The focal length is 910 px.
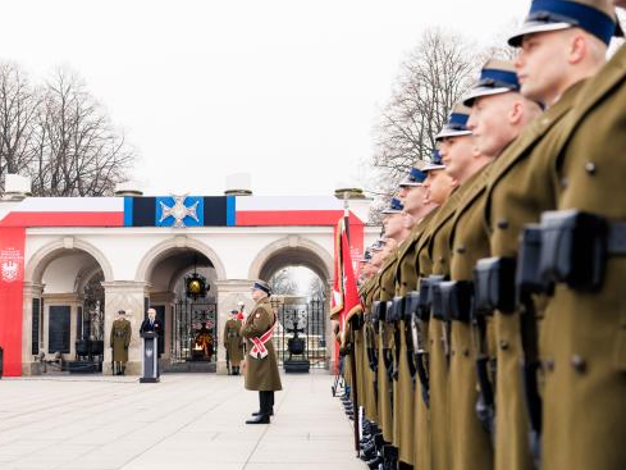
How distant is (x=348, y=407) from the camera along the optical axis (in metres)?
14.4

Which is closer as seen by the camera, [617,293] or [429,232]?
[617,293]

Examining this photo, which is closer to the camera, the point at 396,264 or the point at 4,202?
the point at 396,264

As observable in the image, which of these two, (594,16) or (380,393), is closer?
(594,16)

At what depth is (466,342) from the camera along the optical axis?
353 cm

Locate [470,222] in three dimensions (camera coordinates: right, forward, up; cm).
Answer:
(60, 346, 5)

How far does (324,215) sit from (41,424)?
653 inches

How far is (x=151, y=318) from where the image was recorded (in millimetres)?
22906

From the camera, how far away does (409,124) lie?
3449 cm

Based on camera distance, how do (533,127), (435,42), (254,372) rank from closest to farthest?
1. (533,127)
2. (254,372)
3. (435,42)

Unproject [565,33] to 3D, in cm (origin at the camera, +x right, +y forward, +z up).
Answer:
(82, 298, 65)

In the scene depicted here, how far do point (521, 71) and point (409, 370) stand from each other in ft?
8.35

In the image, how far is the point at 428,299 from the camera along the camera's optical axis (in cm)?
418

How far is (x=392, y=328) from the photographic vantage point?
656 cm

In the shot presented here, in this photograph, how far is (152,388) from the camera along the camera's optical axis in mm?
21592

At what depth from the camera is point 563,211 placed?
2106mm

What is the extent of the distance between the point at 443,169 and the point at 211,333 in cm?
2985

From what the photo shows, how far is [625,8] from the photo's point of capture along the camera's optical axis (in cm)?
244

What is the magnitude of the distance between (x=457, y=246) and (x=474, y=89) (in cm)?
82

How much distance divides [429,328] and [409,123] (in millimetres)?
30595

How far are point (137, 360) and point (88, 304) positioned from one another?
17.2 meters

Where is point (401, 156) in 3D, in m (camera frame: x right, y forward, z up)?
(3.28, 33.92, 2.90)

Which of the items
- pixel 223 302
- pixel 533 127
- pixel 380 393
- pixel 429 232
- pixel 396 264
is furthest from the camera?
pixel 223 302
